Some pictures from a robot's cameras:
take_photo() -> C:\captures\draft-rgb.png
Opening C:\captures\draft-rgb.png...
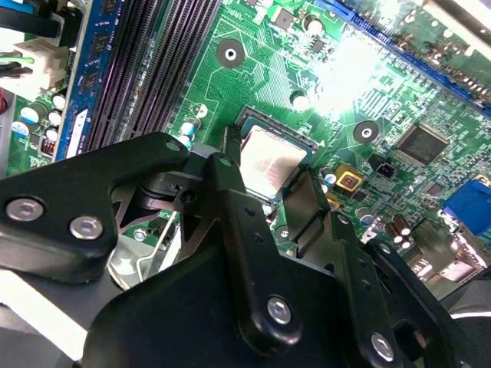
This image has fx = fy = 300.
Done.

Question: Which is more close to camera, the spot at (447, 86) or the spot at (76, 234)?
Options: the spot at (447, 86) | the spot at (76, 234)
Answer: the spot at (76, 234)

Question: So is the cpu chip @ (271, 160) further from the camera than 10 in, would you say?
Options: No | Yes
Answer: No

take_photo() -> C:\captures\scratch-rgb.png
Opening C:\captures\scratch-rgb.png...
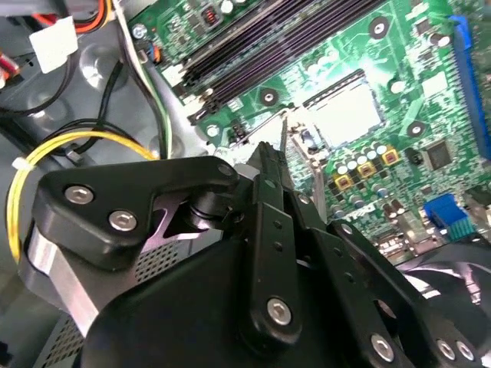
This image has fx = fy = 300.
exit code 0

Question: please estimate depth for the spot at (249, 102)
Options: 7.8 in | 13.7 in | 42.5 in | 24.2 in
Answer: 7.8 in

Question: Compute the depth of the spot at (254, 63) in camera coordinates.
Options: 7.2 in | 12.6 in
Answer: 7.2 in

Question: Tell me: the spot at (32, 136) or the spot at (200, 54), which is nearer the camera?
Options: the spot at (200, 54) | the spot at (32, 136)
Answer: the spot at (200, 54)

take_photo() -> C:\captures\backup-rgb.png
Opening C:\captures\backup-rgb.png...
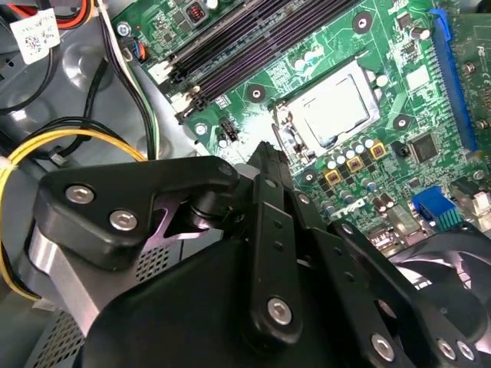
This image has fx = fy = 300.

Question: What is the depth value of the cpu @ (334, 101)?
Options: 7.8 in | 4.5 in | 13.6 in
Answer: 7.8 in

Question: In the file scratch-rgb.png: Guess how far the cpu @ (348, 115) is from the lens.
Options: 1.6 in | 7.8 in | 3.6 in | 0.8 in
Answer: 7.8 in

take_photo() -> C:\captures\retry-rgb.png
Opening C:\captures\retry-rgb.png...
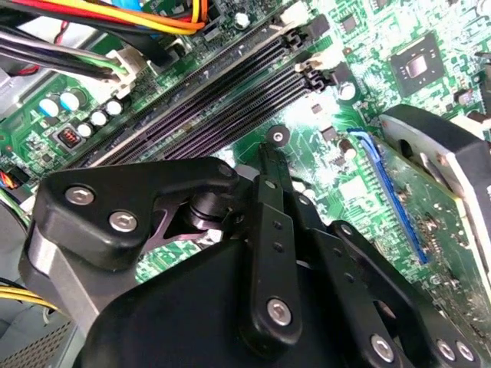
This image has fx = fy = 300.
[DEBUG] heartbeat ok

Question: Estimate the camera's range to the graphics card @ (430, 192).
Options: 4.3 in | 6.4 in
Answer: 4.3 in

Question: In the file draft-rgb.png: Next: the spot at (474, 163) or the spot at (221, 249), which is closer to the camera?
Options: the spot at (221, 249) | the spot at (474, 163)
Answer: the spot at (221, 249)

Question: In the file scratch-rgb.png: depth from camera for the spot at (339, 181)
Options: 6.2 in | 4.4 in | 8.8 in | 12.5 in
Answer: 8.8 in

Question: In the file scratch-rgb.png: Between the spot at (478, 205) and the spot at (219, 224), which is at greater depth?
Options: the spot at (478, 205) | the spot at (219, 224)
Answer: the spot at (478, 205)

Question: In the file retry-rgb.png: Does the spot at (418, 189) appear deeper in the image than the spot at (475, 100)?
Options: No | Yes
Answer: No

